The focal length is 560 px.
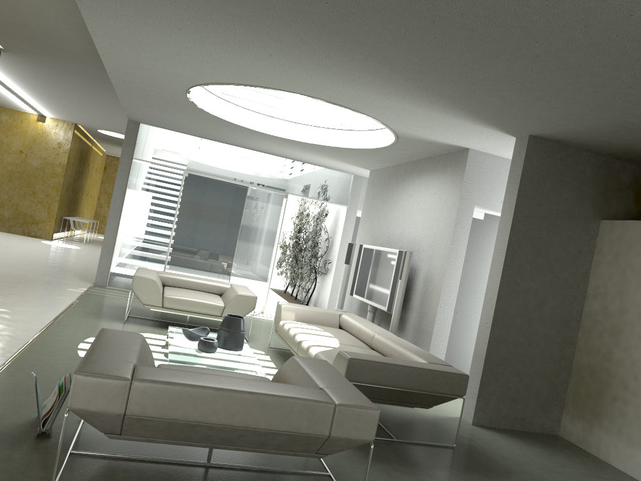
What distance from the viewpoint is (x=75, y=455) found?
2.91 metres

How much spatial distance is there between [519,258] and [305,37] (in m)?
2.81

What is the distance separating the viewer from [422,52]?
3634mm

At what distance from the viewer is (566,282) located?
5.26m

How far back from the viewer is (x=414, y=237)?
701cm

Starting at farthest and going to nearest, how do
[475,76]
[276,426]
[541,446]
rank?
[541,446]
[475,76]
[276,426]

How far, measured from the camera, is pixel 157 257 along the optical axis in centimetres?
911

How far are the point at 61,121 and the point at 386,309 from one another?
12188 millimetres

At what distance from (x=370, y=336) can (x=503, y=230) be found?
166cm

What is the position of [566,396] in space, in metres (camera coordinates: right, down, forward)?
(2.35, 1.49, 5.31)

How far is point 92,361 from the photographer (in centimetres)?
263

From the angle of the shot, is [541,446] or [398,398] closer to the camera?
[398,398]

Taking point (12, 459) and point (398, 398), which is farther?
point (398, 398)

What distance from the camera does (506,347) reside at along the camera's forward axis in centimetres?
512

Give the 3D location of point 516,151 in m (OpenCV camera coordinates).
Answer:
(1.85, -0.83, 5.22)

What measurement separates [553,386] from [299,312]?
2.79 m

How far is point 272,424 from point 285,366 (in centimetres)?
98

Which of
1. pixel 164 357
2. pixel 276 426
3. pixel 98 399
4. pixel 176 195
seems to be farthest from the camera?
pixel 176 195

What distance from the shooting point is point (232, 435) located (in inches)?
106

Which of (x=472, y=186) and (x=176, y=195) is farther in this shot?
(x=176, y=195)

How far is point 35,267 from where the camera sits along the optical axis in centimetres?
948

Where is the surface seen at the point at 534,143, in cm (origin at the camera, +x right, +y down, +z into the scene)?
(197, -89, 510)

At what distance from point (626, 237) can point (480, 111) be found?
1.79 metres
